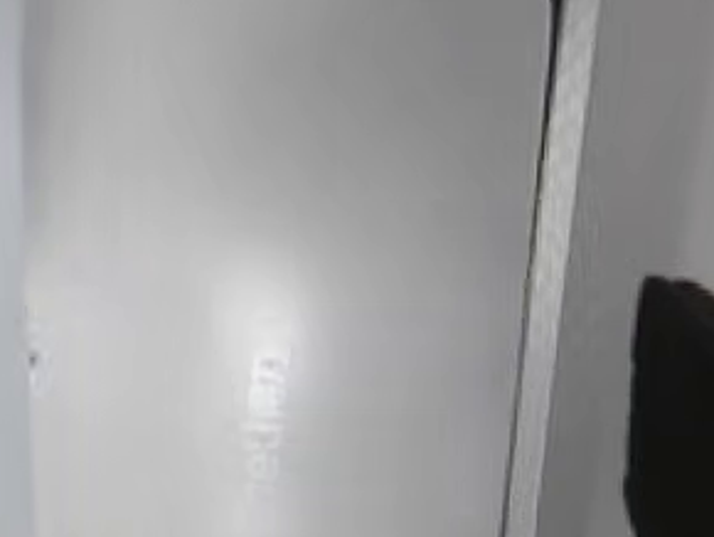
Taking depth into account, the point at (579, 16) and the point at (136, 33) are 6.2 centimetres apart.
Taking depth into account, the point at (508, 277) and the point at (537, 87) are 2.8 centimetres apart.
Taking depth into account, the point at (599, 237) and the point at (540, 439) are 3.7 centimetres apart.
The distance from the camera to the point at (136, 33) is 15.4 centimetres.
